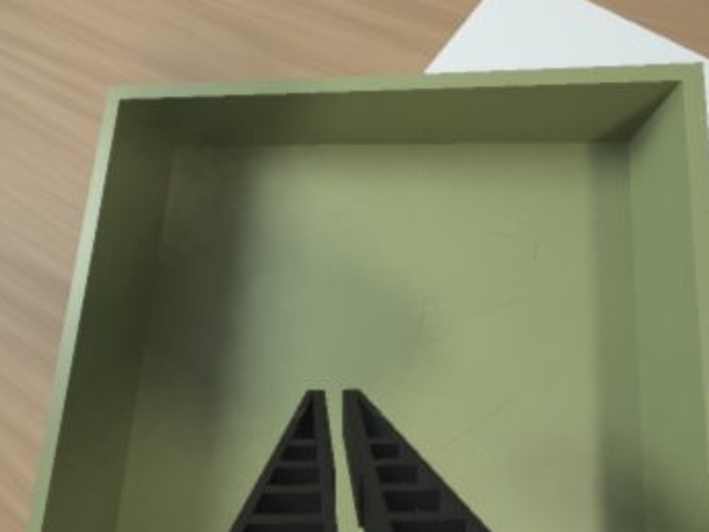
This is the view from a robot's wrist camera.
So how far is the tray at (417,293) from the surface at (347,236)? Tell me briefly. Roughly 3.5 centimeters in a straight line.
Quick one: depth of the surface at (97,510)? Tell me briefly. 19.1 centimeters.
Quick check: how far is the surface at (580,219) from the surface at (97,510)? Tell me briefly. Around 20.5 centimeters, point to point.
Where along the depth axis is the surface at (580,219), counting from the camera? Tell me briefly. Roughly 20.0 centimeters.
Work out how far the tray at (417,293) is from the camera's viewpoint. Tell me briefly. 20.4 centimeters, roughly.
